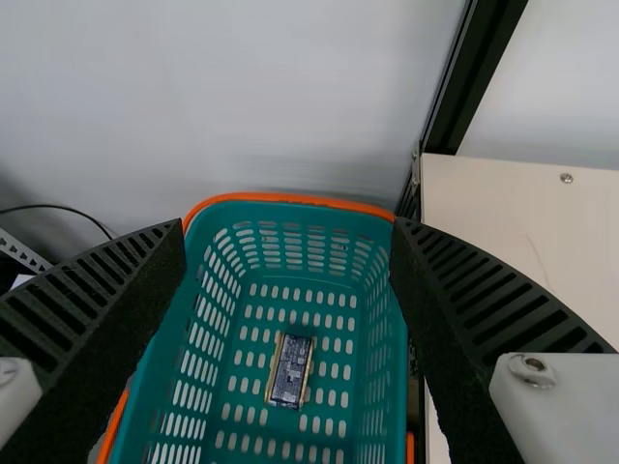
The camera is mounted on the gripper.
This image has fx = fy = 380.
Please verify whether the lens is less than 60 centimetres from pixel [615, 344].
yes

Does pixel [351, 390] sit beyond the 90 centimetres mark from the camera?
no

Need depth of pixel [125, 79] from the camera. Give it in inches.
The camera is separated from pixel [125, 79] by 19.9 inches.

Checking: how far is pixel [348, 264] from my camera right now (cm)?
Pixel [348, 264] lies at roughly 58.3 centimetres from the camera.

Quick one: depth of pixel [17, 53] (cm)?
The camera sees pixel [17, 53] at a depth of 48.8 centimetres.

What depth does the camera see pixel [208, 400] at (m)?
The depth of pixel [208, 400] is 0.506 metres.

